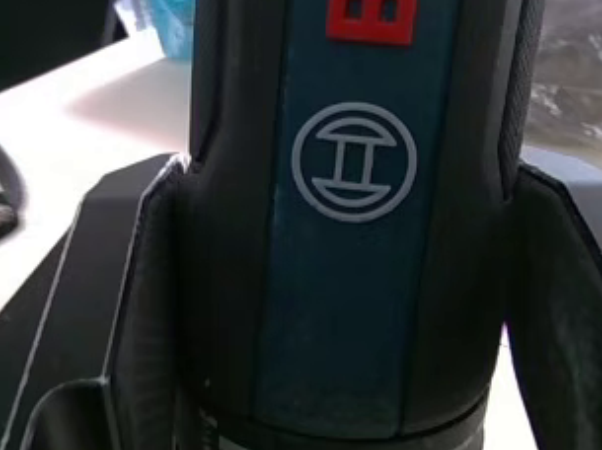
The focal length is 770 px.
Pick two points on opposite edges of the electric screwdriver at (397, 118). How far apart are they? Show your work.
True size: about 3.2 cm
Edges: (191, 104), (522, 127)
Size in the image = sqrt((522 - 191)^2 + (127 - 104)^2) = 332 px
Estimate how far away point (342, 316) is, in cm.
7.6
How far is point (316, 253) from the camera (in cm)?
7.4
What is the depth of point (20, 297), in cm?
6.7
